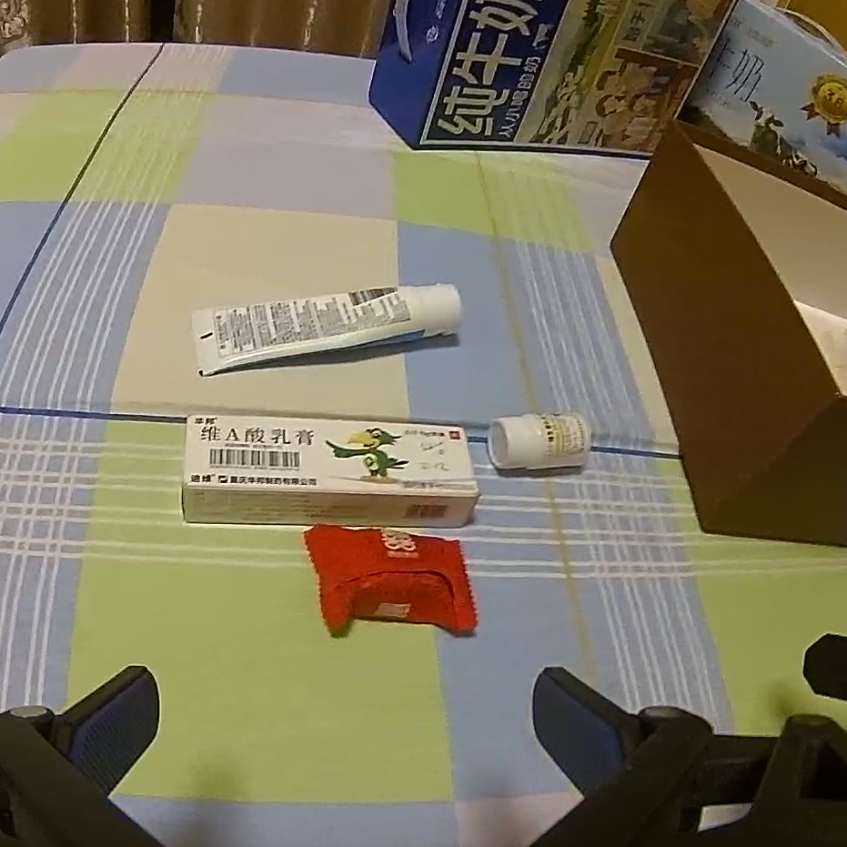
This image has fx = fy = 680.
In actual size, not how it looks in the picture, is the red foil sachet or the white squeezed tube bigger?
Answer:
The white squeezed tube, in real size.
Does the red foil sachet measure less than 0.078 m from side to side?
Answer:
Yes
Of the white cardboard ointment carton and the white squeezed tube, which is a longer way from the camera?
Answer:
Probably the white squeezed tube.
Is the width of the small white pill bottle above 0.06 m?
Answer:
No
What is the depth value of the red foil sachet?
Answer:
Somewhere near 0.269 m.
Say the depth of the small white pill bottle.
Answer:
0.321 m, roughly.
